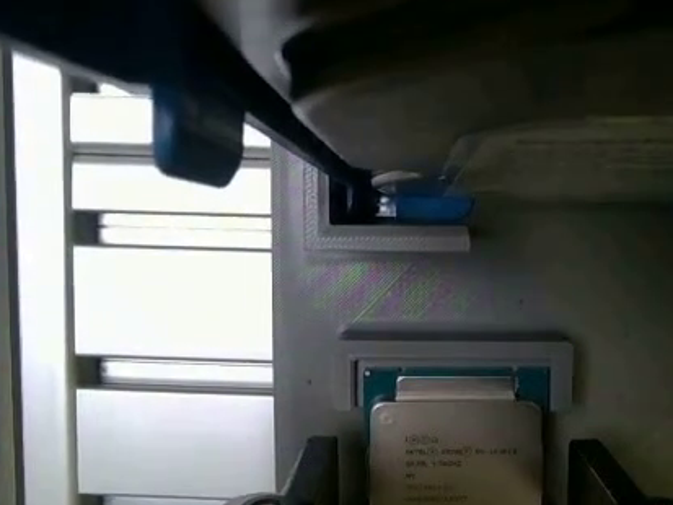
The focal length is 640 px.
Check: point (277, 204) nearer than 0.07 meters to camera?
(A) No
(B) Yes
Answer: (A)
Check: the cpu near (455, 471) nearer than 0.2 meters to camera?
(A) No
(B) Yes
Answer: (B)
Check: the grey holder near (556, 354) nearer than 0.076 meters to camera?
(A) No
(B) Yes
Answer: (A)
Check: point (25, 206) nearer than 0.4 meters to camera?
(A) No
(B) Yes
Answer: (B)
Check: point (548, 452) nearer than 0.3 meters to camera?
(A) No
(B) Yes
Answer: (B)
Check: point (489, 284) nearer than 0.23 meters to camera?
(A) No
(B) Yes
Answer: (B)
